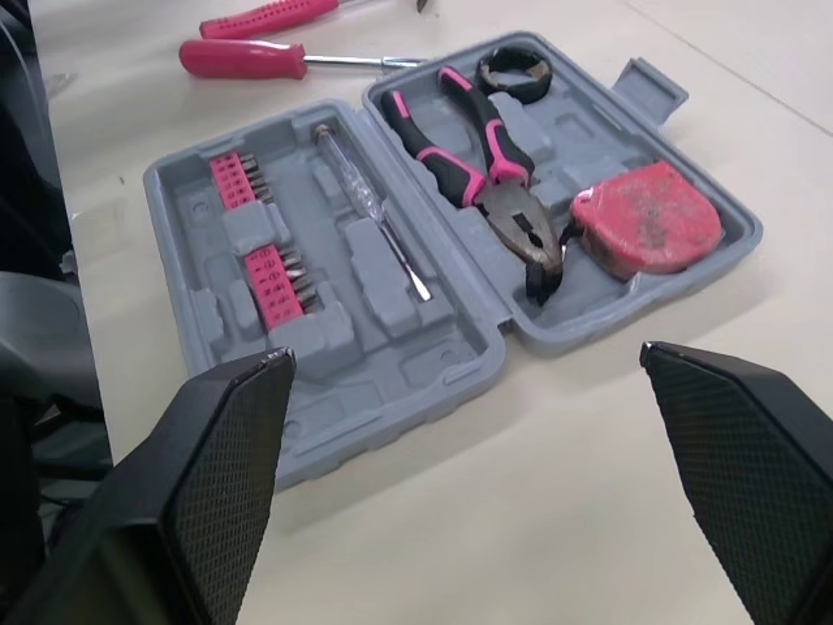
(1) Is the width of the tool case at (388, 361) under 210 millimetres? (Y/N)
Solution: N
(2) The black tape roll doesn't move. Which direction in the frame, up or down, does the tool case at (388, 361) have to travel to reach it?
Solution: up
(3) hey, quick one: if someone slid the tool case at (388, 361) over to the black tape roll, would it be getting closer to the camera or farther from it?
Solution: farther
